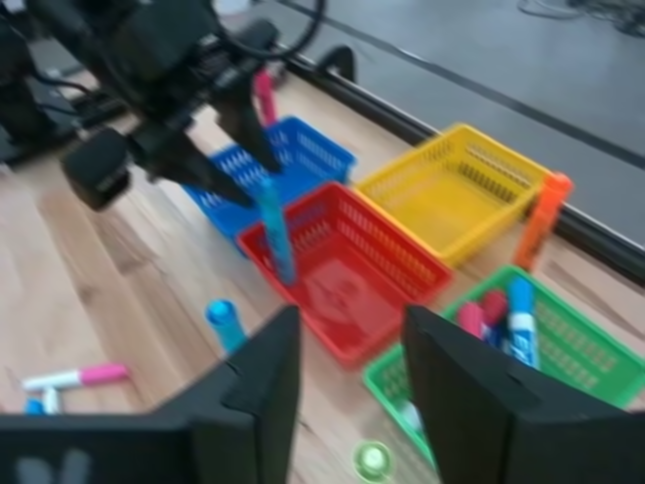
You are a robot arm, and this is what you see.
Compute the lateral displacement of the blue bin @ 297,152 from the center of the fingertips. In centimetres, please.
2.7 left
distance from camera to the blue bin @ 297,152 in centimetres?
51.1
